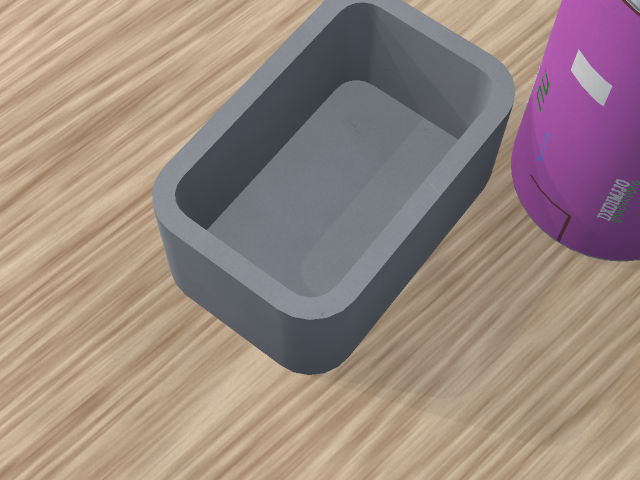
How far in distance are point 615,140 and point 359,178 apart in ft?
0.316

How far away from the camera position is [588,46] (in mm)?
274

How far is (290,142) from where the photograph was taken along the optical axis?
365 millimetres

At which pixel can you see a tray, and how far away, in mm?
(332, 177), 359 mm

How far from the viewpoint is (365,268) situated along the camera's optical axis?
11.73 inches

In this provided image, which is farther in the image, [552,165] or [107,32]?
[107,32]

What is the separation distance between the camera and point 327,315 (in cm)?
29.2

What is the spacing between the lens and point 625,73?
0.267m

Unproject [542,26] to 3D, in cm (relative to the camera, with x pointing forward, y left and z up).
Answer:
(39.2, -8.1, 7.8)

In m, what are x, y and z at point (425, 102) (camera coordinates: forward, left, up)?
(0.362, -0.035, 0.046)

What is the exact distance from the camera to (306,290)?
34.1 cm

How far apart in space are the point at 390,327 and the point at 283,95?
0.263 feet

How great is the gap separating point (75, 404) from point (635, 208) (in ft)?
0.580

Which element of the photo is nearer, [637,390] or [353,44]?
[637,390]

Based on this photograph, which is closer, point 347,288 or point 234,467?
point 347,288

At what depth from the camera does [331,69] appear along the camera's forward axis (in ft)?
1.181

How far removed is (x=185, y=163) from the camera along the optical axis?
31.2 cm

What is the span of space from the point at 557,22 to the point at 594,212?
61mm
